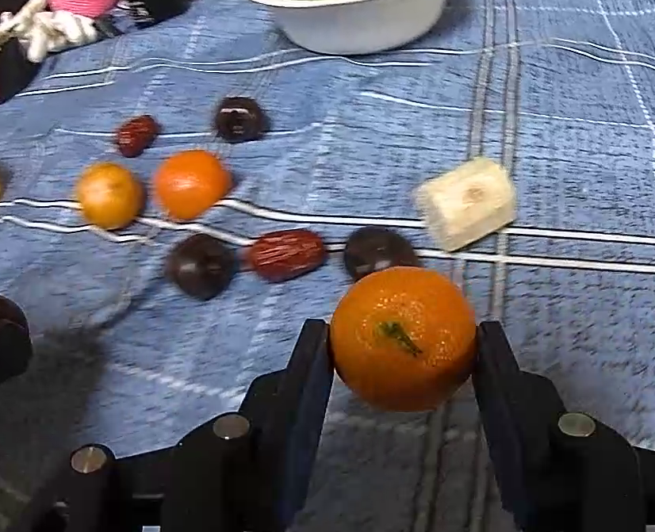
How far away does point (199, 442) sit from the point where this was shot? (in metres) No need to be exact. 0.08m or so.
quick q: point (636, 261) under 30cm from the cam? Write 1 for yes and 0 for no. 1
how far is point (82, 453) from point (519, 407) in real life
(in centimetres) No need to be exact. About 8cm apart.
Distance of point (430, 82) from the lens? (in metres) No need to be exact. Estimated at 0.23m.
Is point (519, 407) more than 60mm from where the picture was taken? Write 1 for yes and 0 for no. 1
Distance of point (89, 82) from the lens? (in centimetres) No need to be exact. About 35cm.
